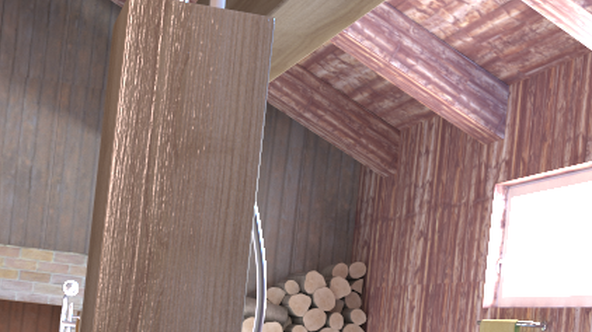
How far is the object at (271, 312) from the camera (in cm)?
741.6
